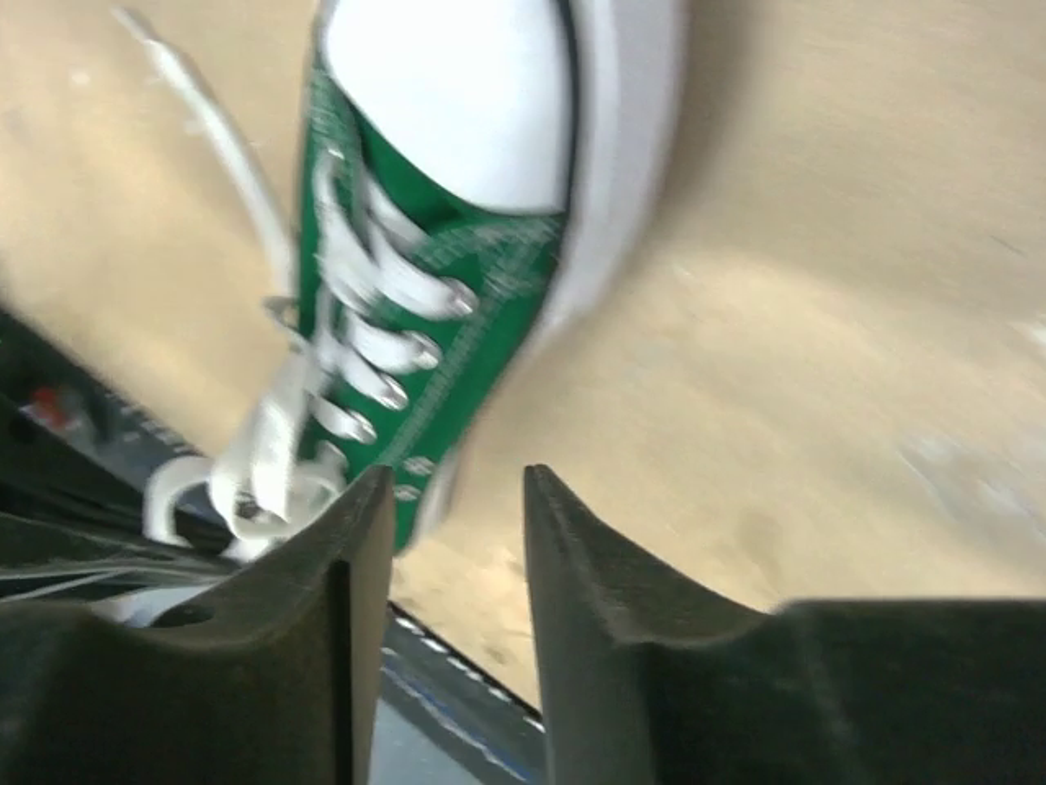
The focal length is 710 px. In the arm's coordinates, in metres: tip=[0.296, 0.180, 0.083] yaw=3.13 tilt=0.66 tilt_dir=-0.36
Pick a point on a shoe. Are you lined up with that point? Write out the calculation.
Shoe: at (492, 105)
Where the gripper would land, going straight down: (616, 321)
Error right in the image ≈ -0.016 m
Error up in the image ≈ 0.065 m
Image right, in the arm's axes = (cos(yaw), sin(yaw)) = (cos(3.13), sin(3.13)) = (-1.000, 0.012)
Image up, in the arm's axes = (-sin(yaw), cos(yaw)) = (-0.012, -1.000)
Move = error right × image right + error up × image up = -0.016 × (-1.000, 0.012) + 0.065 × (-0.012, -1.000) = (0.015, -0.065) m
Goal = tip + move = (0.296, 0.180) + (0.015, -0.065) = (0.311, 0.115) m
Distance to move = √(0.015² + (-0.065)²) = 0.067 m
Lined up (within 0.02 m)? 0.067 ≥ 0.02, so no
